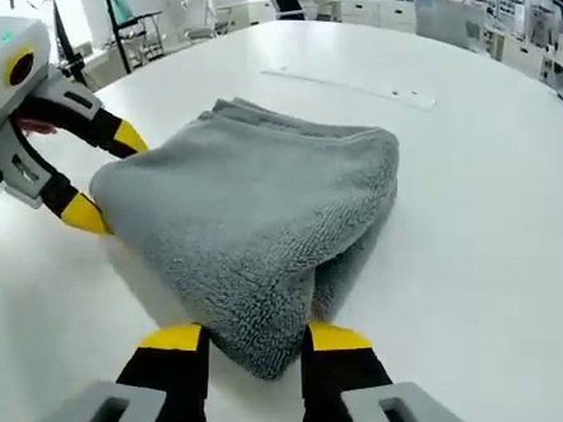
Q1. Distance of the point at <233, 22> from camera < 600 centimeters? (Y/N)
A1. Y

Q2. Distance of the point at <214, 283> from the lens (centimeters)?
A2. ~11.2 centimeters

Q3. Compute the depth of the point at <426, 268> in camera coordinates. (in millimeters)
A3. ~158 millimeters

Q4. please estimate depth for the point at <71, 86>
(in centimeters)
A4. ~14.9 centimeters

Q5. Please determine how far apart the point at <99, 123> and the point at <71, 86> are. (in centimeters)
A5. ~4.3 centimeters

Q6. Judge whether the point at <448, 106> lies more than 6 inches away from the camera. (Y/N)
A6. Y

